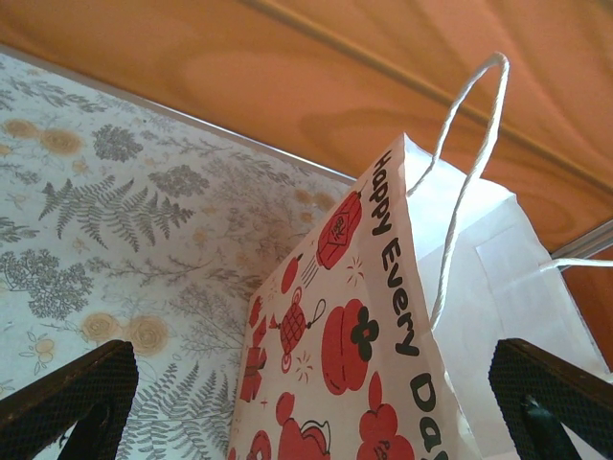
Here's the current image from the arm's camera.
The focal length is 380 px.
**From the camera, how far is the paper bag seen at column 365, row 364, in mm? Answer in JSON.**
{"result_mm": 199}

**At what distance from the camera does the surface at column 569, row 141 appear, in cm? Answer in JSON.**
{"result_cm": 64.1}

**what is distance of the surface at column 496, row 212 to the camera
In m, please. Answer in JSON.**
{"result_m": 0.293}

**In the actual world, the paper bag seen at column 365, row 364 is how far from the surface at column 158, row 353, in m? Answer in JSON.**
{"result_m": 0.233}

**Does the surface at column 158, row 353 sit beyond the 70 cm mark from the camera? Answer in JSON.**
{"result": false}

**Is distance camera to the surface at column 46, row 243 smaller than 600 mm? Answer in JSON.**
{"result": true}

